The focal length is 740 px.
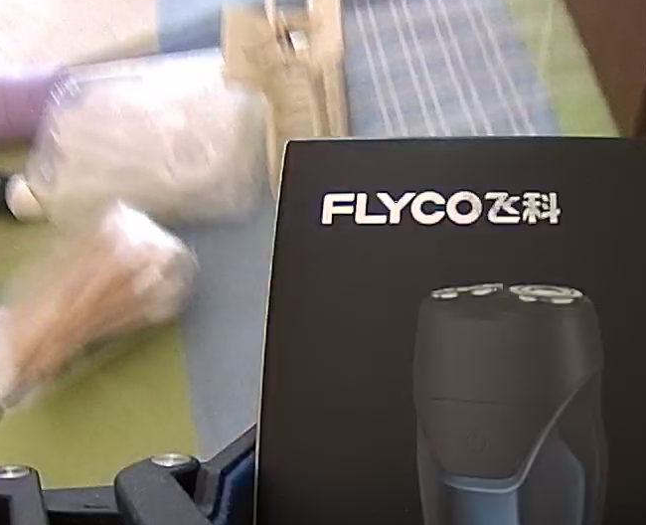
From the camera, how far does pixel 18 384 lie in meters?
0.23

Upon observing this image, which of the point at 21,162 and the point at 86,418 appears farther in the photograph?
the point at 21,162

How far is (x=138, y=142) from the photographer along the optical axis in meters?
0.26

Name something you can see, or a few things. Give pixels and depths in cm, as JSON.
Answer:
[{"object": "black FLYCO shaver box", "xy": [490, 328], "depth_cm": 11.7}]

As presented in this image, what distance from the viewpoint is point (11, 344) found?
0.23m

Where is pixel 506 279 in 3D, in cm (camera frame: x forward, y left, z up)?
(12.1, -3.0, -0.3)

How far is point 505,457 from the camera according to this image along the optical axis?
0.11 meters

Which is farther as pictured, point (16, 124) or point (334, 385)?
point (16, 124)

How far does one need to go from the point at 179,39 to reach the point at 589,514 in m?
0.27

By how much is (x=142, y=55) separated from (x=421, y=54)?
123 mm

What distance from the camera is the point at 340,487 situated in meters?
0.12

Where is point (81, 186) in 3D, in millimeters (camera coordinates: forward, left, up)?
(266, 91, 27)

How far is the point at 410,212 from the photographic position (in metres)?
0.13

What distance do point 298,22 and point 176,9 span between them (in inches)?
3.51

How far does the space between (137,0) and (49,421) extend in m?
0.19

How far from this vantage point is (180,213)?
26.7 centimetres

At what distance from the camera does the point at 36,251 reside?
11.10 inches
